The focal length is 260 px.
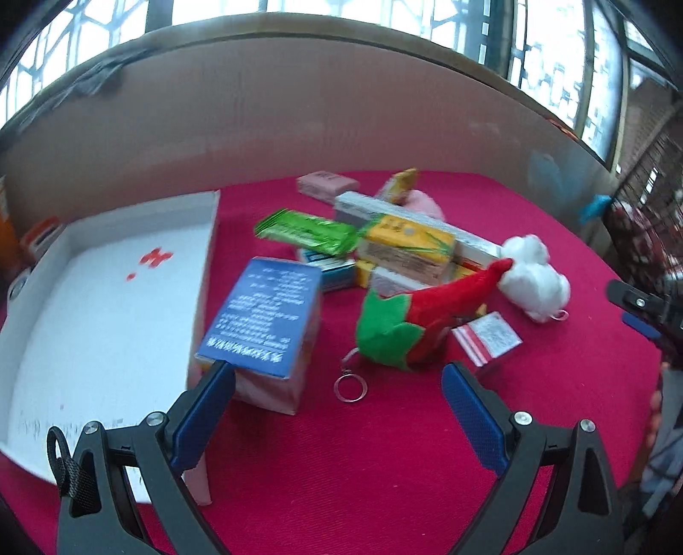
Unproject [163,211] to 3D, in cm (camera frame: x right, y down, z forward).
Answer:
(-20.8, -9.0, 25.2)

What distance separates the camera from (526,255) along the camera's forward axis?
0.641ft

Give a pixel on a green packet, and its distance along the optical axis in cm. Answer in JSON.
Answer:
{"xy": [307, 230], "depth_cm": 21.6}

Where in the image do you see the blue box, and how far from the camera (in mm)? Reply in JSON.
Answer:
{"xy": [260, 315], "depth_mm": 128}

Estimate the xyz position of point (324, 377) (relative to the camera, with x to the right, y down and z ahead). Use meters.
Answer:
(-0.008, 0.056, 0.159)

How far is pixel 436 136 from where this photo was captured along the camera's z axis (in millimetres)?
447

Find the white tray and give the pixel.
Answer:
[107,298]

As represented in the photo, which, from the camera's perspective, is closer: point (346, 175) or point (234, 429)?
point (234, 429)

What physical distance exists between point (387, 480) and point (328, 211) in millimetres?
286

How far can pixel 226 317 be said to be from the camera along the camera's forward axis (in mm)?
125

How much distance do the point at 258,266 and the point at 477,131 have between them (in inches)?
23.41

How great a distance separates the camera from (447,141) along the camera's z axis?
1.516ft

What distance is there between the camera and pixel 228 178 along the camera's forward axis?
36.7cm

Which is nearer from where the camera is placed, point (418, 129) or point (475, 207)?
point (475, 207)

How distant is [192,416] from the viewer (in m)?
0.069

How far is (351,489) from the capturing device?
108 mm

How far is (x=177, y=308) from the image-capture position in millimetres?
183

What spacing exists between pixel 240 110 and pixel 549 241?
1.738ft

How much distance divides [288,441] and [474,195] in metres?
0.485

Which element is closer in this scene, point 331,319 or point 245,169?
point 331,319

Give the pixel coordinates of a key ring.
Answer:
(349, 388)
